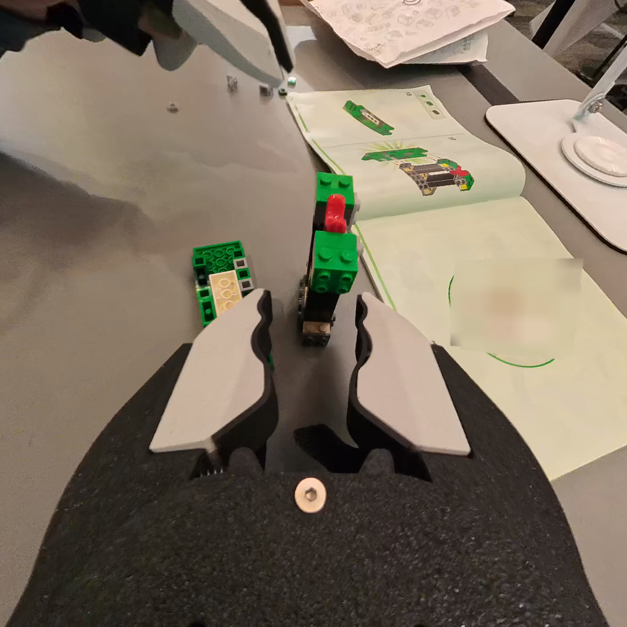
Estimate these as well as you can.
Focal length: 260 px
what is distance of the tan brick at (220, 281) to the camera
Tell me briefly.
Depth: 15.9 centimeters.
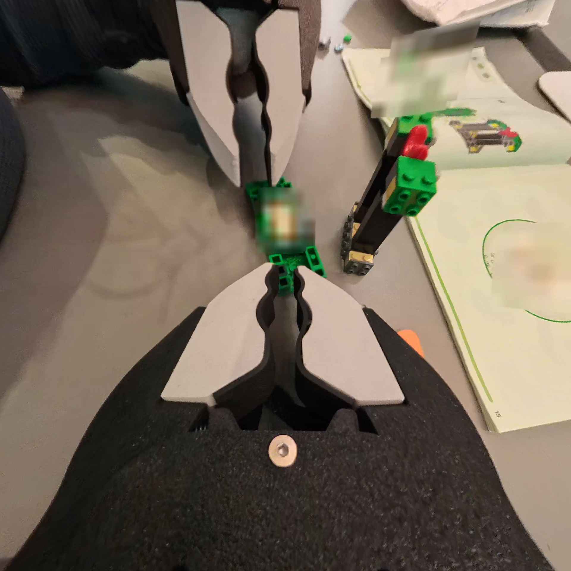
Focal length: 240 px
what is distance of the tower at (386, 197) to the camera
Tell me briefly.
Depth: 10.9 centimeters.
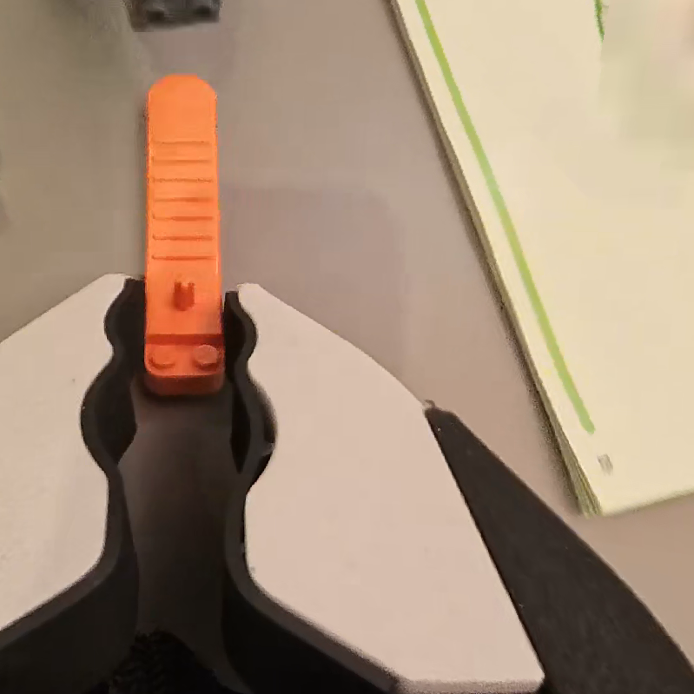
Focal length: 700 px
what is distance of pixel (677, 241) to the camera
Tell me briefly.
Depth: 17.5 centimeters.
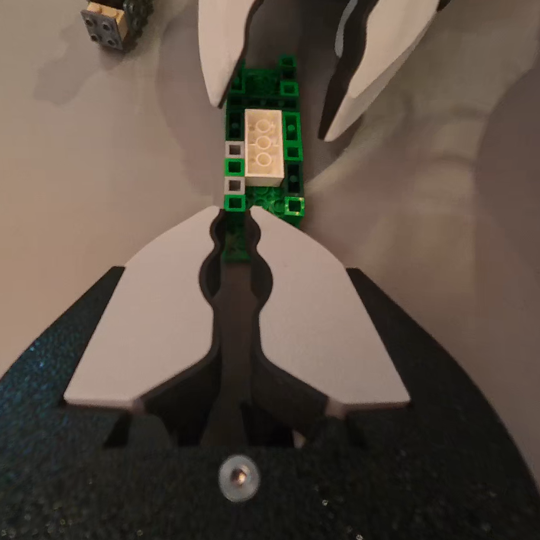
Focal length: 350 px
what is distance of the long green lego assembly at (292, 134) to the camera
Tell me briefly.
Depth: 15.0 centimeters.
